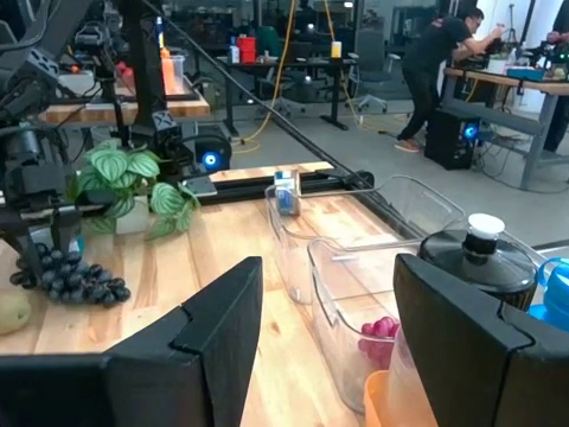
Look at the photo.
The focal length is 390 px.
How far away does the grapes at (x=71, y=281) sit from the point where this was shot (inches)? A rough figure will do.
19 in.

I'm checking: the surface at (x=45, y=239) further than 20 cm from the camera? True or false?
True.

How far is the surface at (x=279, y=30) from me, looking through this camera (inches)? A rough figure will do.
170 in.

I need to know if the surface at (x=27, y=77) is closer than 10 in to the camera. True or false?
False.

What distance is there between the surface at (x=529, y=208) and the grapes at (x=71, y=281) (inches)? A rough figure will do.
116 in.

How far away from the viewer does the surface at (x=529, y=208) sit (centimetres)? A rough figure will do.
265 cm.

